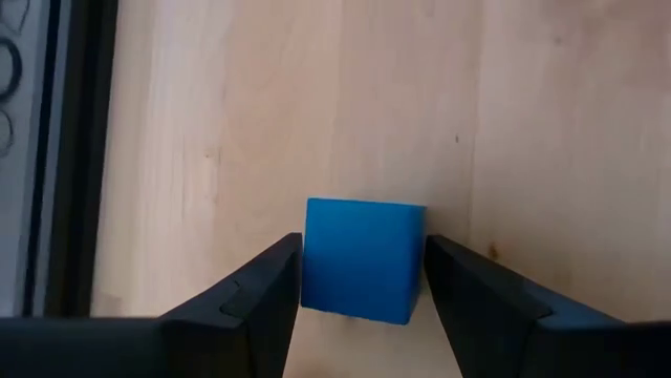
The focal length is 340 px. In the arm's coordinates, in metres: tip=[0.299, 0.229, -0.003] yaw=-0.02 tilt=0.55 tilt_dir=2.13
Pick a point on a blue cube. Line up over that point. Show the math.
Blue cube: at (364, 257)
Where the gripper would land: (369, 252)
Gap right in the picture ~ 0.003 m
Gap up in the picture ~ 0.000 m
Picture right, in the arm's axes = (cos(yaw), sin(yaw)) = (cos(-0.02), sin(-0.02)) = (1.000, -0.020)
Picture up, in the arm's axes = (-sin(yaw), cos(yaw)) = (0.020, 1.000)
Move = gap right * picture right + gap up * picture up = 0.003 * (1.000, -0.020) + 0.000 * (0.020, 1.000) = (0.003, 0.000) m
Goal = tip + move = (0.299, 0.229) + (0.003, 0.000) = (0.302, 0.229) m
Distance to move = sqrt(0.003**2 + 0.000**2) = 0.003 m
Already lined up (within 0.02 m)? 0.003 < 0.02, so yes
